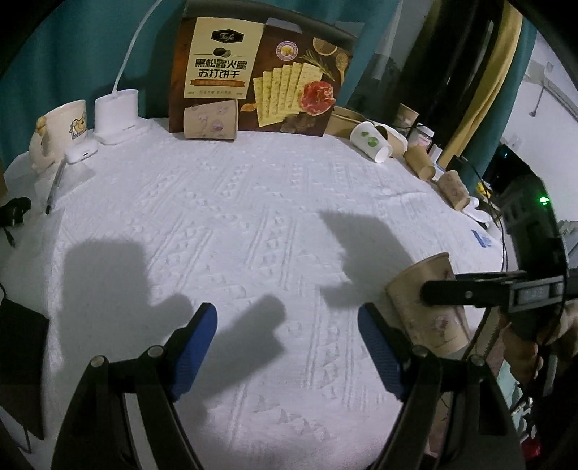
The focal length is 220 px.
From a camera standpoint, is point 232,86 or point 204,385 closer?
point 204,385

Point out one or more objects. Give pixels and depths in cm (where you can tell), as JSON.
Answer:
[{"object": "cracker box", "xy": [260, 76], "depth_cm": 29.9}, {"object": "mug", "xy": [61, 130]}, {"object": "tipped paper cup", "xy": [211, 123], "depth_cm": 28.5}, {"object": "pen", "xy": [54, 188]}]

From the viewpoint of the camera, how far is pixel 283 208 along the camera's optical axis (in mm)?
252

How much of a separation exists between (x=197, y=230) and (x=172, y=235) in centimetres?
2.5

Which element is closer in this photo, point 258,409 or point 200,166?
point 258,409

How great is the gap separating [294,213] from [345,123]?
35.8cm

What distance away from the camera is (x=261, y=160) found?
0.31 m

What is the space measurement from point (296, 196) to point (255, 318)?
16.7cm

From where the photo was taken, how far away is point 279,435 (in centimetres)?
10.6

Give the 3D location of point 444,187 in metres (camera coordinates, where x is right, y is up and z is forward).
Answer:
(0.402, 0.148, 0.443)

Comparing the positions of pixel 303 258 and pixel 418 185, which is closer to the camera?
pixel 303 258

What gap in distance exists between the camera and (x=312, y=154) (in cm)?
37.7

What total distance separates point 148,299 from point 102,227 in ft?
0.32

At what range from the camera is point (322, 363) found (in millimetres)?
149

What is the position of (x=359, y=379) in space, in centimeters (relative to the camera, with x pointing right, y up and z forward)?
(5.7, -10.4, 14.5)

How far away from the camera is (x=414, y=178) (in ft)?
1.54

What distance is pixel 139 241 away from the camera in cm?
16.9

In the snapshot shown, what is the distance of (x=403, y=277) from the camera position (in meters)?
0.17
